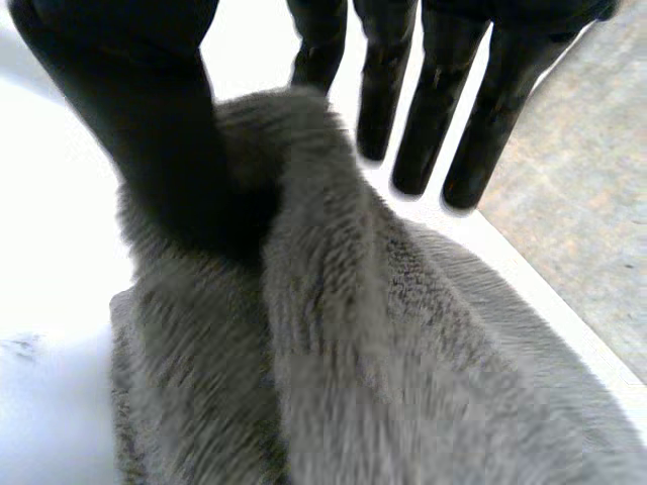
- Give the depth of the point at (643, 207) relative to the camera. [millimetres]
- Maybe 571 millimetres.
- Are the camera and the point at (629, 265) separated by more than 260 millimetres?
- yes
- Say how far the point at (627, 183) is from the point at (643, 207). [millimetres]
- Looks like 46 millimetres.
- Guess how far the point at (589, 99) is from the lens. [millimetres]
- It's roughly 678 millimetres from the lens.
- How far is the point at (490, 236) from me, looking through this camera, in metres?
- 0.668 metres, roughly.
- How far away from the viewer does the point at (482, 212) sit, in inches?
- Close to 31.0 inches.
